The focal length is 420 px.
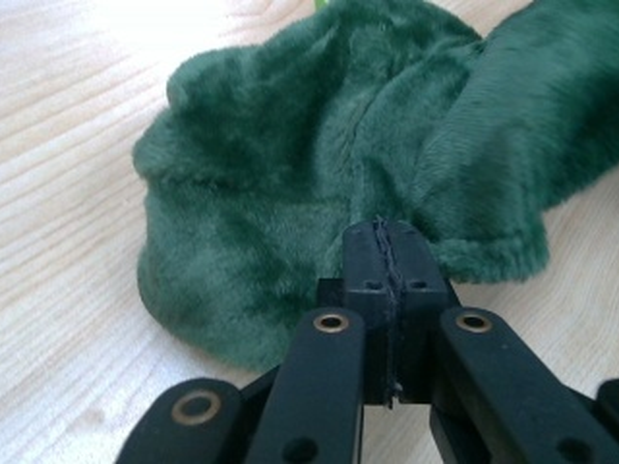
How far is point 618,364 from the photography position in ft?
0.54

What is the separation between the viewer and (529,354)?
0.06 meters

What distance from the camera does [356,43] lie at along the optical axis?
15.9 centimetres

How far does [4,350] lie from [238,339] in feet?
0.28

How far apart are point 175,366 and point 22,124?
12.3cm

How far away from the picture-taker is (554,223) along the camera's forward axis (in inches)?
7.73

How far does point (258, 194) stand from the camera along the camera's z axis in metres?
0.14

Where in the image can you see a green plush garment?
(341, 165)

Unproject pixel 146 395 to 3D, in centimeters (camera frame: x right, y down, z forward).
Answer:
(-5.3, 5.3, 14.0)

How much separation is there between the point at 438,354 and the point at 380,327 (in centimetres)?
1.2

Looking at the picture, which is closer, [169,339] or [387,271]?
[387,271]

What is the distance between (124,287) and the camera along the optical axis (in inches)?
6.12

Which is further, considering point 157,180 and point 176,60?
point 176,60

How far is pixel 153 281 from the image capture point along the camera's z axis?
11.7 centimetres

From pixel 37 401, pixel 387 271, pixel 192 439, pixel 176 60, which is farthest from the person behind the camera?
pixel 176 60

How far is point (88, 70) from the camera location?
202mm

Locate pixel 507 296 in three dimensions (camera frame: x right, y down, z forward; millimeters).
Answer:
(85, 28, 174)

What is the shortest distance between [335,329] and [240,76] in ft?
0.30
